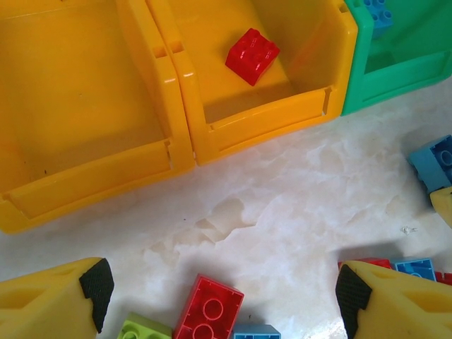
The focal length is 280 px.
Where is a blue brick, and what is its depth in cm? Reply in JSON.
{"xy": [419, 268], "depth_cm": 21.0}
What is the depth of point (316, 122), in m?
0.212
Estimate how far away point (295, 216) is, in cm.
22.4
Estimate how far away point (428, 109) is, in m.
0.271
